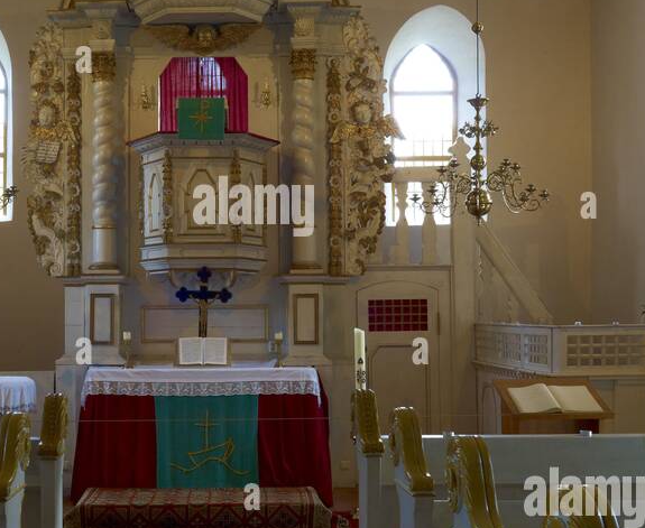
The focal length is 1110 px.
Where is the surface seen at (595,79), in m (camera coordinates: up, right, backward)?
(2.09, 3.06, -12.70)

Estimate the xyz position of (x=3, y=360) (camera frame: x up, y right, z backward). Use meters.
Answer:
(-1.08, -3.55, -12.16)

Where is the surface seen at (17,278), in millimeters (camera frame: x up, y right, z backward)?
(-163, -3402, -12163)

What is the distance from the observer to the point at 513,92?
1278 cm

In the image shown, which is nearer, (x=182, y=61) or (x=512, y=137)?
(x=182, y=61)

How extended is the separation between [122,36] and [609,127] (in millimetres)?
5467

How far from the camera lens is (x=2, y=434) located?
137 inches

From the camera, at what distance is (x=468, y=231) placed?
11.4 metres

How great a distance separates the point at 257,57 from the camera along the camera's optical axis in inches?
397

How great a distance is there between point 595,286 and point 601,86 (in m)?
2.22

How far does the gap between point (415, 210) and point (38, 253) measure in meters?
4.02

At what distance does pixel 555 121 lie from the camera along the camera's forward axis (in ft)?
41.9

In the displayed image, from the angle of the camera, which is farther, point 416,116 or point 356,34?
point 416,116

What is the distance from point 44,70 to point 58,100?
1.04ft

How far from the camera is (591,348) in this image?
8943 millimetres

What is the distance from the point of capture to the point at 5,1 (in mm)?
12271

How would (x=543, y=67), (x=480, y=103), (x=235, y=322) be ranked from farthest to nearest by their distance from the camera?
1. (x=543, y=67)
2. (x=235, y=322)
3. (x=480, y=103)

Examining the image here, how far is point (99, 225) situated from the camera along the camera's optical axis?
964 cm

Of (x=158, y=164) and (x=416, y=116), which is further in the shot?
(x=416, y=116)

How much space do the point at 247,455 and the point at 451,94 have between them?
6.16 m

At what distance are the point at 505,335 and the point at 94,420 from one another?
3.99 metres

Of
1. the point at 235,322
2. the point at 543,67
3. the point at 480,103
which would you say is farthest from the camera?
the point at 543,67

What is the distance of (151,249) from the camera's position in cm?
926
